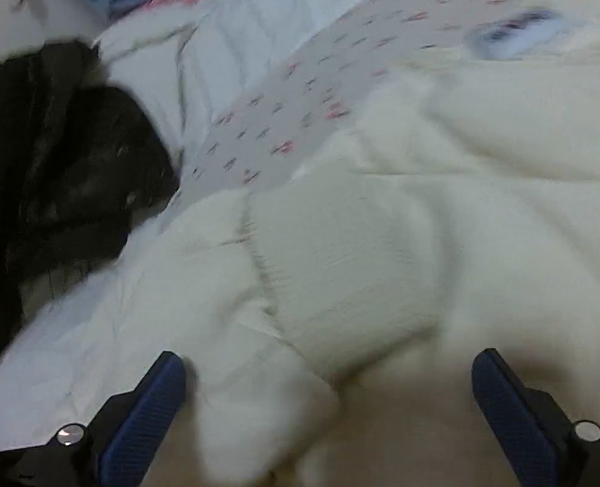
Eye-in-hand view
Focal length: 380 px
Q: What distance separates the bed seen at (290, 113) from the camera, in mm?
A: Approximately 340 millimeters
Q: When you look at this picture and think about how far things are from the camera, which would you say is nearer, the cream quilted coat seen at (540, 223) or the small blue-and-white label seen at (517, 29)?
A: The cream quilted coat
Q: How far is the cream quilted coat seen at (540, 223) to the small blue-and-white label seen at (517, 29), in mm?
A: Approximately 171 millimeters
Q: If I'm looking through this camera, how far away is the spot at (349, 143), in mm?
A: Approximately 235 millimeters
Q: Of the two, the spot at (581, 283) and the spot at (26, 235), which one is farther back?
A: The spot at (26, 235)
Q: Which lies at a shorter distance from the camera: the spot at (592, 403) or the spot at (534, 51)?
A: The spot at (592, 403)
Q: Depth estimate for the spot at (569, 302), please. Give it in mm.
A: Approximately 108 millimeters
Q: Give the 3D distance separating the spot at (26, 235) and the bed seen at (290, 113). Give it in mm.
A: Approximately 367 millimeters
